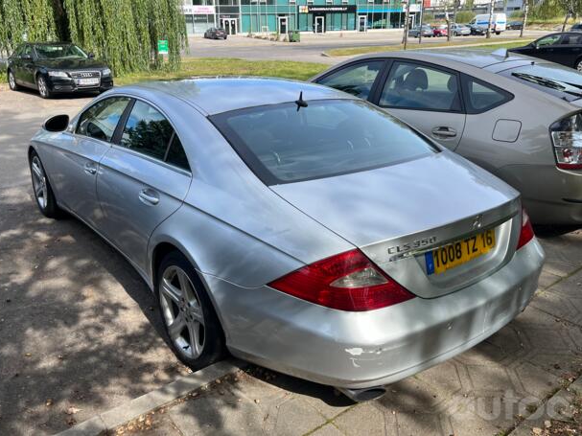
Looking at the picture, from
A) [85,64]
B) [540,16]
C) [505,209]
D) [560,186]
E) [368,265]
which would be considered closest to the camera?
[368,265]

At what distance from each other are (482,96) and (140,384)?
3.68 m

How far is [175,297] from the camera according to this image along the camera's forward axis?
10.0ft

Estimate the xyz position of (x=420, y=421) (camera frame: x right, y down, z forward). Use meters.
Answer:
(0.62, 0.98, 2.58)

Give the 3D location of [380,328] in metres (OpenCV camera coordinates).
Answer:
(0.37, 0.46, 2.21)

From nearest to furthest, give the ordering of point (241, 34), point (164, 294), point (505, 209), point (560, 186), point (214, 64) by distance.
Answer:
point (505, 209) < point (164, 294) < point (560, 186) < point (214, 64) < point (241, 34)

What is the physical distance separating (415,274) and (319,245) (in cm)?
44

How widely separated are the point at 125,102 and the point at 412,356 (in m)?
2.74

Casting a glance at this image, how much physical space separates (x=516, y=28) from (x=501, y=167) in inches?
3219

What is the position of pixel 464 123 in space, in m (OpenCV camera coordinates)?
(1.53, -0.84, 4.73)

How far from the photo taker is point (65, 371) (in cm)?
306

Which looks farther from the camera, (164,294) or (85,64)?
(85,64)

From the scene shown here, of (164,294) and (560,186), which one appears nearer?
(164,294)

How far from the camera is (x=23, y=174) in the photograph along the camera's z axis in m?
7.16

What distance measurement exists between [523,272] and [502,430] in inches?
30.8

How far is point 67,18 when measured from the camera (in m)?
17.7

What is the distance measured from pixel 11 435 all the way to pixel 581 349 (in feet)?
10.2

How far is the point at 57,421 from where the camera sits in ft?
8.73

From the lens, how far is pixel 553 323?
3.43 metres

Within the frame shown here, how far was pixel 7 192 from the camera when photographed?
20.9 ft

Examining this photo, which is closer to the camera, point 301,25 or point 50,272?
point 50,272

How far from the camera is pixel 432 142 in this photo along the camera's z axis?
3.42 m

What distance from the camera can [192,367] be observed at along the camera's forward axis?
3.00m
